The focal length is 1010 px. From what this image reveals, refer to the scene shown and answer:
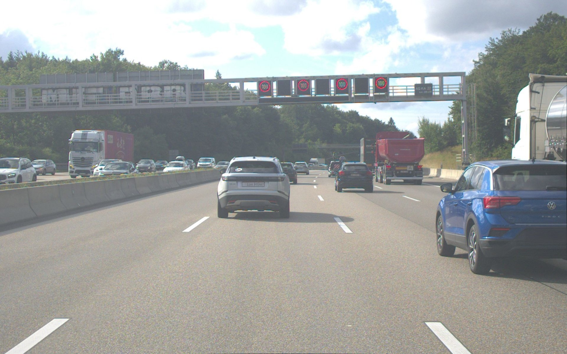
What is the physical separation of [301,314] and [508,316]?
2057 millimetres

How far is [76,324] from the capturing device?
948 cm

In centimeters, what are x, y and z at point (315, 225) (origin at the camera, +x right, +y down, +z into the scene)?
(82, 123, 2412)

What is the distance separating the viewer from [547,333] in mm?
9163

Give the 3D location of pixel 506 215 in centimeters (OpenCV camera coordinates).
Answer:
(268, 50, 1205)

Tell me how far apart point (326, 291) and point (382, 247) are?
6137mm

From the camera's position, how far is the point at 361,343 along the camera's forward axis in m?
8.53

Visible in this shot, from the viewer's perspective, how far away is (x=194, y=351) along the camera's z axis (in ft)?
26.7

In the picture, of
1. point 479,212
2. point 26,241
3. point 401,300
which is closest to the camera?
point 401,300

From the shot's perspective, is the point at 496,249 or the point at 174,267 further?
the point at 174,267

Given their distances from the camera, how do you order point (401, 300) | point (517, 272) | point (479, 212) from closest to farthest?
point (401, 300) < point (517, 272) < point (479, 212)

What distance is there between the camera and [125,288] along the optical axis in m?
12.1

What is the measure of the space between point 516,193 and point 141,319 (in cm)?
483

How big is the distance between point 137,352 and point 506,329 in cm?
337

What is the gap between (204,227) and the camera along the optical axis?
23.0m

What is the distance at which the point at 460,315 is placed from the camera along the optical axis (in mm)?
10076

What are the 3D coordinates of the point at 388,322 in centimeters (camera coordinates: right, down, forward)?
(102, 142, 966)

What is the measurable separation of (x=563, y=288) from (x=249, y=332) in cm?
485

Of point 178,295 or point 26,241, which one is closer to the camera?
point 178,295

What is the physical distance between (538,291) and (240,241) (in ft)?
27.0

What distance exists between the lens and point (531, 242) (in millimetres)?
11697

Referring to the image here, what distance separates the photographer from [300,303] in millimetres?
10961
